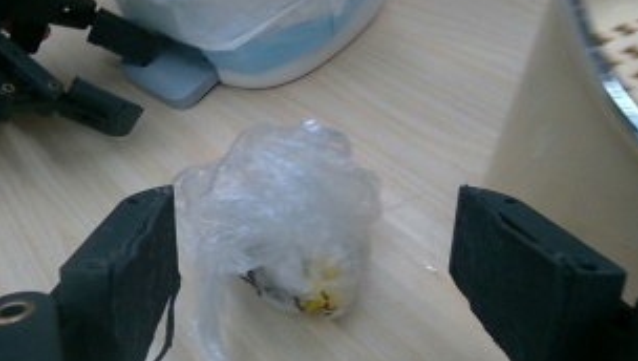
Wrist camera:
Q1. Depth-wise, which is further back, the spot at pixel (x=303, y=275) or the spot at pixel (x=586, y=263)?
A1. The spot at pixel (x=303, y=275), by depth.

Q2. Estimate the camera's range to the spot at pixel (x=380, y=177). (Unit: mm) No need to be exact.
A2. 256 mm.

Q3. What's the camera's distance to the spot at pixel (x=481, y=175) in mm? No need to be exact.
A3. 258 mm, roughly.

